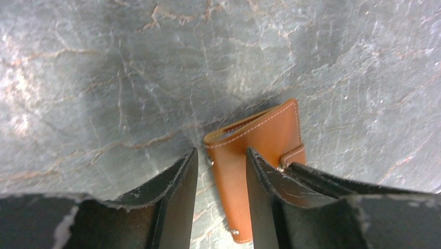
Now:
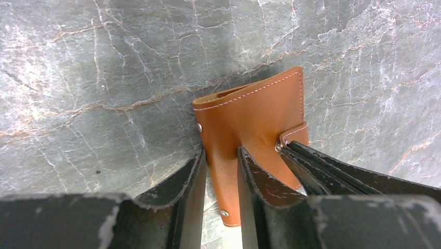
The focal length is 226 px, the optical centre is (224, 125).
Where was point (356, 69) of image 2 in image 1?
[345, 97]
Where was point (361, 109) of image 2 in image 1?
[350, 132]
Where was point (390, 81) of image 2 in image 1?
[375, 105]
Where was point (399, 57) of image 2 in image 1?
[383, 84]
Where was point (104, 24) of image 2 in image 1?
[128, 75]
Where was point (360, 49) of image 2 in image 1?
[348, 79]
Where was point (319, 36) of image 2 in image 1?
[313, 71]
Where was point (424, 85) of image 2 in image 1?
[405, 107]
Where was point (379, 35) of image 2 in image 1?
[365, 66]
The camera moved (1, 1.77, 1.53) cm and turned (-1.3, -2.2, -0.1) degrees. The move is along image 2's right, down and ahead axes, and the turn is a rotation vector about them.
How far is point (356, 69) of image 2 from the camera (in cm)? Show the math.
In image 1: (345, 97)
Lens distortion: small
With the camera's turn undone = (345, 97) rotated by (1.3, 2.2, 0.1) degrees = (357, 91)
Shift in y = 91 - 69 = 22 px
Pixels from centre = 91 - 125 = -34 px
Depth = (focal length * move down - pixels from centre * move ahead) / shift = (226 * 1.77 - (-34) * 1.53) / 22 = (400.02 - (-52.02)) / 22 = 452.04 / 22 = 20.5 cm
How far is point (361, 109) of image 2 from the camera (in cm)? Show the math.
In image 1: (350, 132)
Lens distortion: small
With the camera's turn undone = (350, 132) rotated by (1.3, 2.2, 0.1) degrees = (362, 127)
Shift in y = 127 - 109 = 18 px
Pixels from centre = 127 - 125 = 2 px
Depth = (focal length * move down - pixels from centre * move ahead) / shift = (226 * 1.77 - 2 * 1.53) / 18 = (400.02 - 3.06) / 18 = 396.96 / 18 = 22.1 cm
